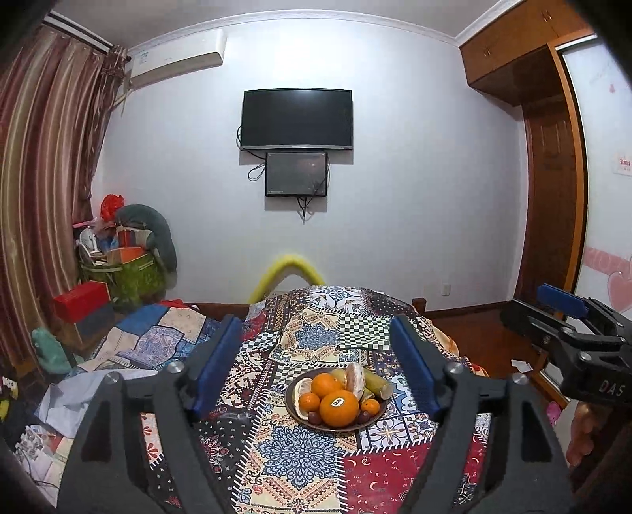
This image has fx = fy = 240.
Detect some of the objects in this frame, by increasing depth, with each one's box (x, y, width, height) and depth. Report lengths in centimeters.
- orange fruit: [319, 389, 40, 39], 32.4 cm
- dark red grape: [308, 412, 14, 13], 33.4 cm
- orange fruit: [299, 392, 21, 21], 35.2 cm
- orange fruit: [361, 399, 19, 17], 35.4 cm
- green yellow fruit: [364, 370, 31, 30], 38.4 cm
- brown fruit plate: [285, 367, 105, 66], 38.9 cm
- orange fruit: [311, 373, 33, 26], 39.8 cm
- peeled citrus fruit: [293, 378, 19, 43], 42.0 cm
- green yellow fruit: [330, 368, 16, 20], 45.2 cm
- green storage basket: [81, 253, 84, 55], 126.2 cm
- black flat-screen television: [241, 89, 112, 60], 137.8 cm
- small black monitor: [265, 151, 63, 46], 145.8 cm
- yellow foam tube: [248, 254, 77, 50], 164.2 cm

